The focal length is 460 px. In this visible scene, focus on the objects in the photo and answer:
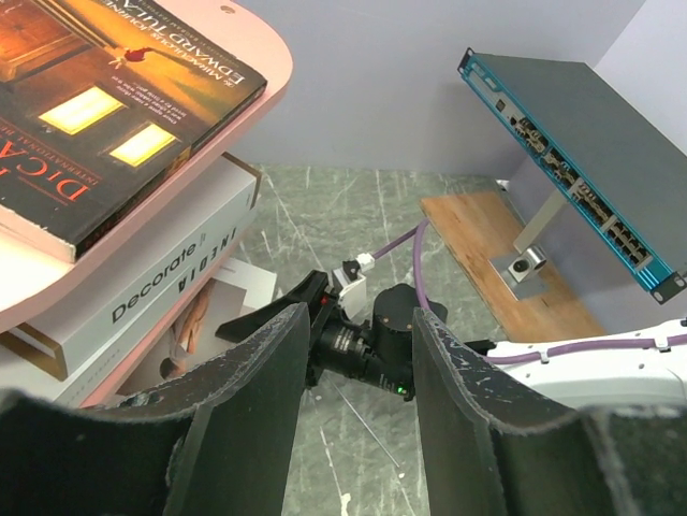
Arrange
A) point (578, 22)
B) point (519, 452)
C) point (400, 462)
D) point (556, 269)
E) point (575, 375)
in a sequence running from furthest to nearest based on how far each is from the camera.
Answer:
point (556, 269), point (578, 22), point (400, 462), point (575, 375), point (519, 452)

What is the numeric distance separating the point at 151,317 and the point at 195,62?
0.194 meters

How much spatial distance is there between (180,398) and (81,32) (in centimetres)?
29.4

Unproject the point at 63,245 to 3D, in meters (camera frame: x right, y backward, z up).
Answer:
(-0.122, -0.212, 0.005)

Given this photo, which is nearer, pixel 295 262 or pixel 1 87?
pixel 1 87

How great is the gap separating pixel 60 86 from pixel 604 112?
75.9 cm

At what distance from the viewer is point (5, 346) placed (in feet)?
1.008

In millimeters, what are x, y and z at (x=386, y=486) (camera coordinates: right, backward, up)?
(54, -561, -280)

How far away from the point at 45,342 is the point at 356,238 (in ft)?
1.895

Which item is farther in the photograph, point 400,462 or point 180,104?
point 400,462

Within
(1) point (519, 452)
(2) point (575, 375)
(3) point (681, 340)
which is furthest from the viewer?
(2) point (575, 375)

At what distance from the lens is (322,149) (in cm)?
87.9

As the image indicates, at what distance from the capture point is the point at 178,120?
0.284 metres

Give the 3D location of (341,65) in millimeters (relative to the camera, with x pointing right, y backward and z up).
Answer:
(-1, -747, 310)

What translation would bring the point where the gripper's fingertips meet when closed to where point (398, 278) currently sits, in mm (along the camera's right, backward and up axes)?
(90, -640, -17)

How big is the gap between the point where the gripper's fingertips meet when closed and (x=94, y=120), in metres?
0.196

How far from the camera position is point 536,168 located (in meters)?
1.039

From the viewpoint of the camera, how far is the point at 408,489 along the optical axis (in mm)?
567

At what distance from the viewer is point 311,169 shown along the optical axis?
89.7 cm

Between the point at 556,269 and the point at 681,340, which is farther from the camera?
the point at 556,269

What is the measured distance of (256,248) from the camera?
733mm

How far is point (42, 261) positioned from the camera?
0.216m

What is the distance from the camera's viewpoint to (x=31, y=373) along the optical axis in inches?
11.92

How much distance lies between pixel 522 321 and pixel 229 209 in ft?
1.948

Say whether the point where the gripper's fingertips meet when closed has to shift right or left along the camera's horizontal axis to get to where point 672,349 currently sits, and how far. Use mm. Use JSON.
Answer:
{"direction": "right", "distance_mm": 254}

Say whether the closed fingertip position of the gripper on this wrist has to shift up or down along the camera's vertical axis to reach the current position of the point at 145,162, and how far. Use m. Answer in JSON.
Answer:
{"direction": "up", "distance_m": 0.069}

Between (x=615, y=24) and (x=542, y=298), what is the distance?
1.751 feet
